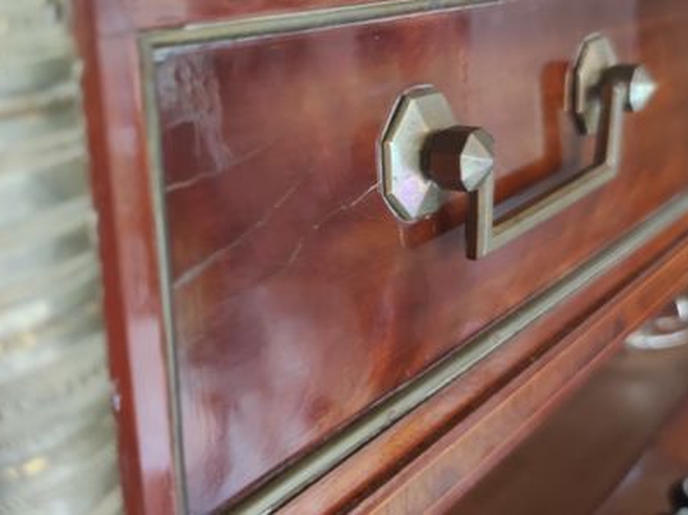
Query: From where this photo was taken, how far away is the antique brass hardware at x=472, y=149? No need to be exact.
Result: Around 0.54 m.
